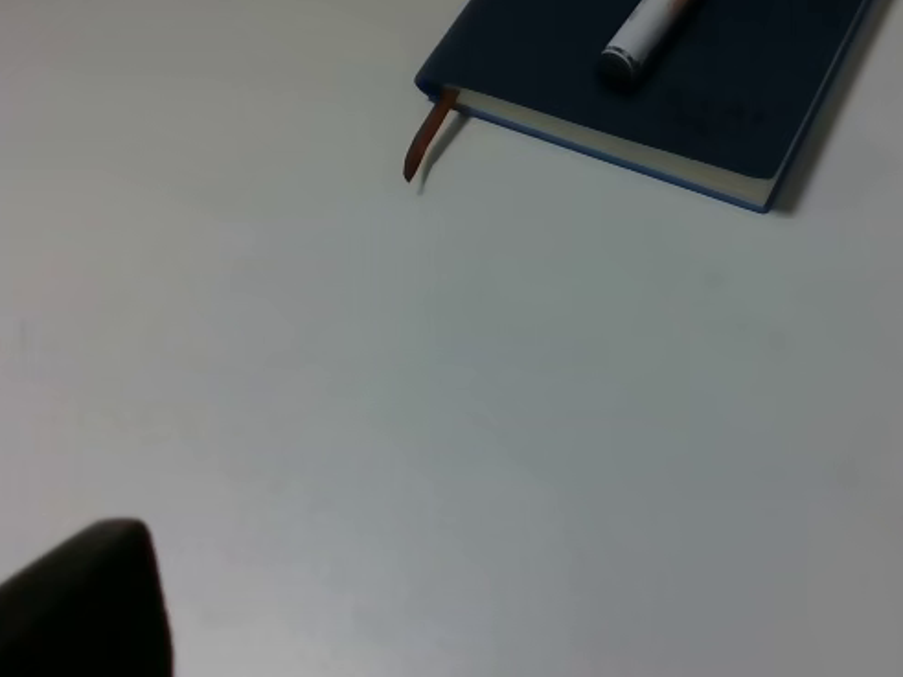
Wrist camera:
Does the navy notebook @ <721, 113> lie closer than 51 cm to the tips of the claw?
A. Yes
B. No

A

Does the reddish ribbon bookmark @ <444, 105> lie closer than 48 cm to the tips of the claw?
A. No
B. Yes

B

